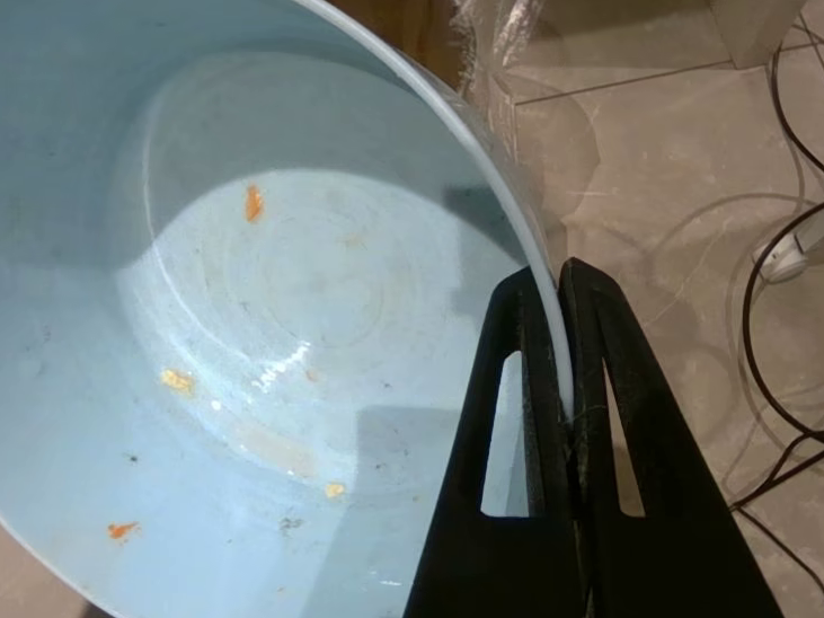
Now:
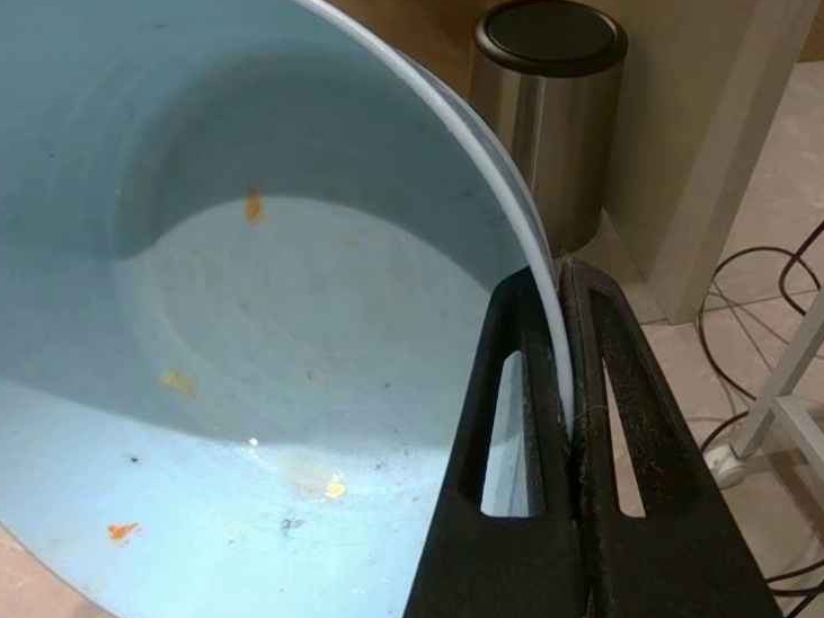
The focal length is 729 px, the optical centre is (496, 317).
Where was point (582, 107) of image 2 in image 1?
out of view
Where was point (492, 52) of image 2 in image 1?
out of view
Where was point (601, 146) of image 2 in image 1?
out of view
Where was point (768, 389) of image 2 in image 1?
out of view
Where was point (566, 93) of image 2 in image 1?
out of view
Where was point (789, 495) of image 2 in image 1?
out of view
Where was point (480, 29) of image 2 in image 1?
out of view
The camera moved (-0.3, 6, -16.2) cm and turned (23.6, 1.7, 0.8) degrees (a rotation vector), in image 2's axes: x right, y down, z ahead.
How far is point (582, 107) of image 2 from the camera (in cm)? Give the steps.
Match in image 1: out of view, so can't triangulate
Estimated depth ≈ 92.7 cm
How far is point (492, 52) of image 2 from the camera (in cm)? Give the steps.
Match in image 1: out of view, so can't triangulate
Estimated depth ≈ 92.0 cm
